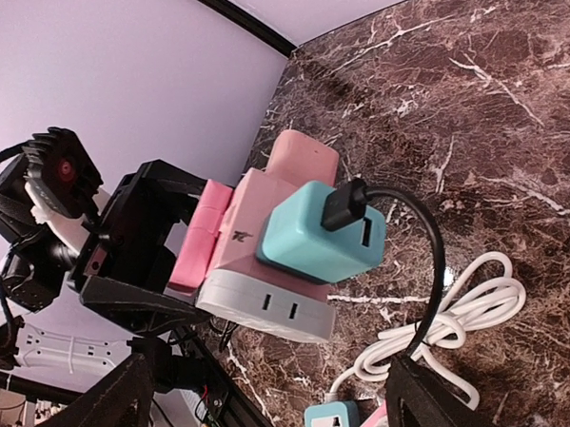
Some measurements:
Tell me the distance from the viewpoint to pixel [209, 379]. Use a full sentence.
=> The estimated depth of pixel [209, 379] from the camera is 50.6 cm.
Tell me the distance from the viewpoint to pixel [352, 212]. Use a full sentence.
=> The estimated depth of pixel [352, 212] from the camera is 11.1 cm.
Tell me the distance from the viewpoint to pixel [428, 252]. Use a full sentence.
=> The estimated depth of pixel [428, 252] from the camera is 31.0 cm.
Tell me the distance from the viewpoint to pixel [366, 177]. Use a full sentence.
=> The estimated depth of pixel [366, 177] from the camera is 41.7 cm.
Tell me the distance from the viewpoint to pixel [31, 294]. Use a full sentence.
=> The estimated depth of pixel [31, 294] from the camera is 24.7 cm.
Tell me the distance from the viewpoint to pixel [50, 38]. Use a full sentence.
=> The estimated depth of pixel [50, 38] from the camera is 48.8 cm.
